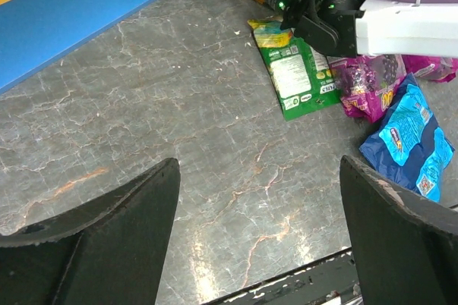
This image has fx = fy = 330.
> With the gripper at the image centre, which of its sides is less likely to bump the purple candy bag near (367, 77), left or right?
Left.
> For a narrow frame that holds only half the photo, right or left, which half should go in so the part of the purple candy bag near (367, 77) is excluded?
Left.
